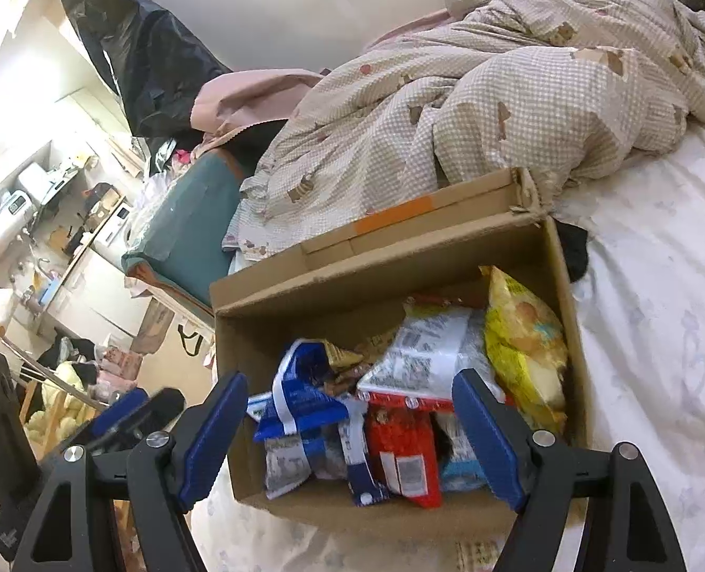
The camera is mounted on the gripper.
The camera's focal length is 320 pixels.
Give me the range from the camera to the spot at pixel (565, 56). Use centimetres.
About 24.4 centimetres from the camera.

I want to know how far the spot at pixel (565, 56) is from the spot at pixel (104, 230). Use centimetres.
The distance is about 310.9 centimetres.

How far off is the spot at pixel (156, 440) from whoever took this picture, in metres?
Roughly 0.071 metres.

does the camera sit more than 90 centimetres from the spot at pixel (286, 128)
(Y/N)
N

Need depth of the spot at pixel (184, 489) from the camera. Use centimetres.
Its depth is about 6.0 centimetres.

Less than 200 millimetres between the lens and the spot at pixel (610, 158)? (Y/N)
N

